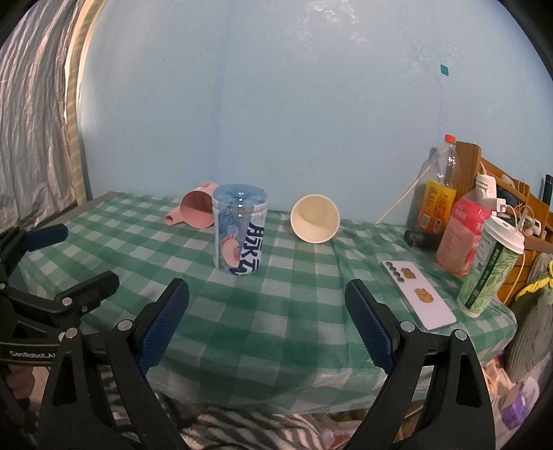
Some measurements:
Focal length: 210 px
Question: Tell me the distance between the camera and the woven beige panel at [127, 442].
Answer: This image doesn't seem to have a woven beige panel in it.

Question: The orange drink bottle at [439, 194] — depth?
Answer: Close to 0.366 m.

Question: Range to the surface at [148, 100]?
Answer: Approximately 0.428 m.

